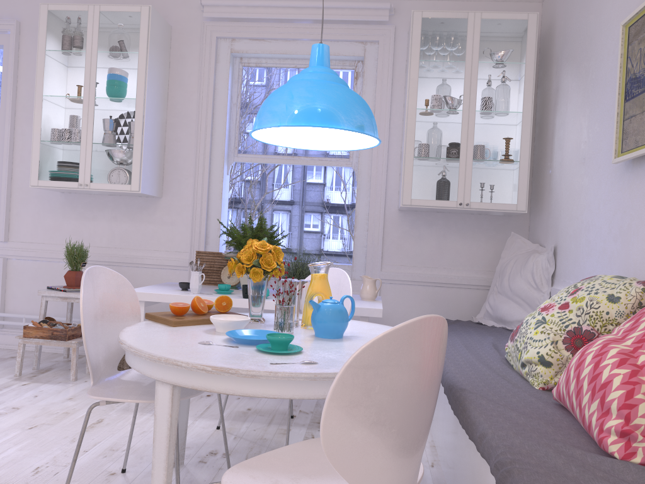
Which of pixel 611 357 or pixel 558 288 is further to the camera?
pixel 558 288

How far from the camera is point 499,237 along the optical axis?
159 inches

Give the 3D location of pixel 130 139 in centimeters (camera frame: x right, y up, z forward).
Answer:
(-134, 71, 389)

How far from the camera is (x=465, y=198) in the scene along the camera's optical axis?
145 inches

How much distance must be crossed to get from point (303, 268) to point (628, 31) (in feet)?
6.98

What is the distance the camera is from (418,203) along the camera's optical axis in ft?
12.2

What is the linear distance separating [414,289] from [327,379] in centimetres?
269

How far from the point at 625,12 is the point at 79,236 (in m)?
3.87

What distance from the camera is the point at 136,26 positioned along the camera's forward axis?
389 centimetres

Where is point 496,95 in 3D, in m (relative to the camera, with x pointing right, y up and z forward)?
(1.14, 0.96, 3.66)

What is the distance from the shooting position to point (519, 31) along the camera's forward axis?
3.65 meters

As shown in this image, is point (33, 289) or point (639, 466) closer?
point (639, 466)

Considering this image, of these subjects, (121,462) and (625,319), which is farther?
(121,462)

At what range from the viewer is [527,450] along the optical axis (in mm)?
1411

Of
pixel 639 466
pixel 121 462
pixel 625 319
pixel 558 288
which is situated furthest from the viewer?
pixel 558 288

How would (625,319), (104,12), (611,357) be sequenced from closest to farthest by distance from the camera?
(611,357), (625,319), (104,12)

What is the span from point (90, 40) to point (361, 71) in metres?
1.96

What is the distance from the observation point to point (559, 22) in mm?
3606

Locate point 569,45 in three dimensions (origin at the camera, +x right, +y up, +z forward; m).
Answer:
(1.49, 1.19, 3.37)

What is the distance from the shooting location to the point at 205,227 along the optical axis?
14.0 feet

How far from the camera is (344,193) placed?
7493 mm

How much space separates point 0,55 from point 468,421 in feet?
20.3

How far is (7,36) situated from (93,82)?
3.83ft
